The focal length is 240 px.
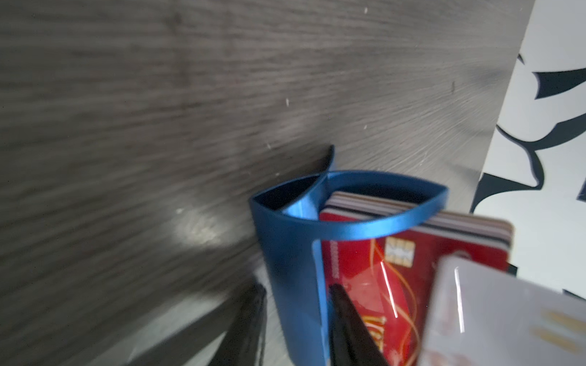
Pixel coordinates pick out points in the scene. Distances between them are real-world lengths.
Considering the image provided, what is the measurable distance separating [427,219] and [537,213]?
58.3 cm

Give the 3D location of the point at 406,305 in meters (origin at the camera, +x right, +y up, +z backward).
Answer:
(0.041, -0.041, -0.091)

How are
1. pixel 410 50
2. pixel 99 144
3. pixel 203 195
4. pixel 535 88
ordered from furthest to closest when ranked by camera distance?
1. pixel 535 88
2. pixel 410 50
3. pixel 203 195
4. pixel 99 144

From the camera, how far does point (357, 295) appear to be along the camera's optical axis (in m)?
0.096

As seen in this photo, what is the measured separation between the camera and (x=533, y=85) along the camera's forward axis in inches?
16.17

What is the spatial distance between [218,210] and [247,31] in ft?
0.161

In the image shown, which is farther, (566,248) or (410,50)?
(566,248)

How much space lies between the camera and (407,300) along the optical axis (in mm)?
89

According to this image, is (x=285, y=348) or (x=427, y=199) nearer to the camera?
(x=427, y=199)

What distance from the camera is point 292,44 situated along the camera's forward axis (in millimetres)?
74

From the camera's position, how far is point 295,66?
77 millimetres

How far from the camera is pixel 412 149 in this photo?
17.3 cm

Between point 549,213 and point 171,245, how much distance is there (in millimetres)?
642

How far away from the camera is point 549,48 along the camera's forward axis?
382 mm

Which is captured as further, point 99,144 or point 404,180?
point 404,180

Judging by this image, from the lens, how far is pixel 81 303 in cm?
5.8

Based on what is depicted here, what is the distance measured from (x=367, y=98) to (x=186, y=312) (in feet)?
0.356

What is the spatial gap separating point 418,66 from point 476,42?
118 millimetres

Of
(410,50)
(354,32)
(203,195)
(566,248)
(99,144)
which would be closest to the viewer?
(99,144)

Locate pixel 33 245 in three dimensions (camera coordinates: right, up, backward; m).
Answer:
(-0.051, -0.011, -0.049)

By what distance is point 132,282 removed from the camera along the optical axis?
0.065 metres

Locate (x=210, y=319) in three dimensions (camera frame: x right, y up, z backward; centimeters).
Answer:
(-2.9, -4.5, -8.9)

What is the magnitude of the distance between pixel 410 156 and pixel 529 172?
456 mm
